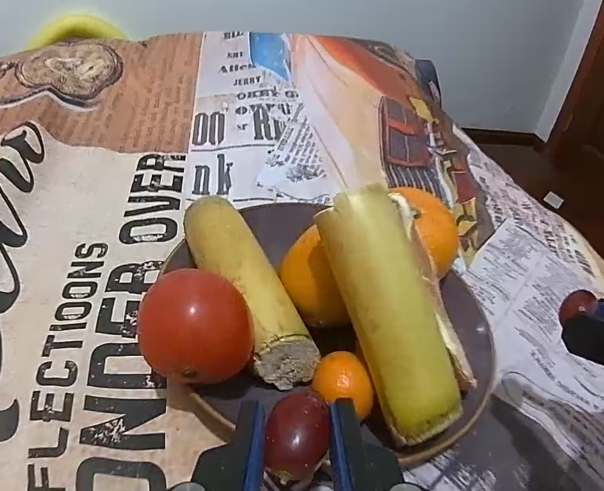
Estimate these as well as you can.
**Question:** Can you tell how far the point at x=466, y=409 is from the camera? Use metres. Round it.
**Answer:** 0.19 metres

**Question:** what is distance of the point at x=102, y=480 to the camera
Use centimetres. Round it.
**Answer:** 15 centimetres

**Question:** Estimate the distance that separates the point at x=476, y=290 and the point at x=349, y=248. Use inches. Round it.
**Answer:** 6 inches

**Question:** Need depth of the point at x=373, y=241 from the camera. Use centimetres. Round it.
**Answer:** 17 centimetres

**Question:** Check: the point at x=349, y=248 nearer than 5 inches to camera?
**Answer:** no

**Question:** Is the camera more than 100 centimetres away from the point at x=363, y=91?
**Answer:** no

